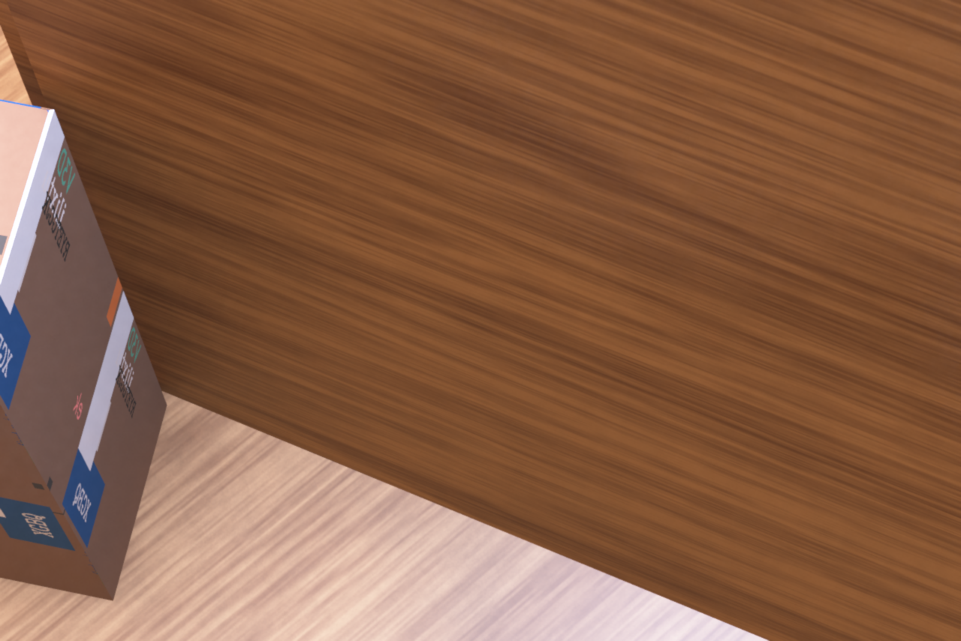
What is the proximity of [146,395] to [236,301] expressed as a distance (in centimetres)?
8.8

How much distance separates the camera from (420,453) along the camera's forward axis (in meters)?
0.699

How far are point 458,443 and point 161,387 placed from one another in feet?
0.399

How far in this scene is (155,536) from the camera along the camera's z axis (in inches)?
29.00

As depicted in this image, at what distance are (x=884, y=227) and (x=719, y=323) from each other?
0.260ft

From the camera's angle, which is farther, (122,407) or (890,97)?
(122,407)

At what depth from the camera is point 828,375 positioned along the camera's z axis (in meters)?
0.521

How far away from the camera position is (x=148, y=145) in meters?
0.567

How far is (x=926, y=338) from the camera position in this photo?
0.483m

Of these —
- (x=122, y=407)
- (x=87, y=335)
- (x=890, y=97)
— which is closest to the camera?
(x=890, y=97)

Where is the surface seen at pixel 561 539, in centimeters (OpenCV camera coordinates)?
(2.4, 6.6, 71.8)

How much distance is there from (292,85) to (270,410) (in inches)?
9.33

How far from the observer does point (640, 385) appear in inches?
22.61

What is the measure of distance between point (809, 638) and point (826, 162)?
0.980ft

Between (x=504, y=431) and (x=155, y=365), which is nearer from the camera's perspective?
(x=504, y=431)

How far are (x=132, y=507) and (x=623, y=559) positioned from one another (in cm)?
15.1

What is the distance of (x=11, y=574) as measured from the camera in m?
0.724

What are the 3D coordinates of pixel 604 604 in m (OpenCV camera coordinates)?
(0.038, 0.087, 0.728)

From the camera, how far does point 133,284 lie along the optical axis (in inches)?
26.30

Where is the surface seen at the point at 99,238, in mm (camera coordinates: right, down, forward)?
(-100, -22, 626)

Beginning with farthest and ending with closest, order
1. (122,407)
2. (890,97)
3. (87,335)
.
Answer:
(122,407) > (87,335) > (890,97)

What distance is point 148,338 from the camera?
71.0cm

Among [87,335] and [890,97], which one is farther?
[87,335]
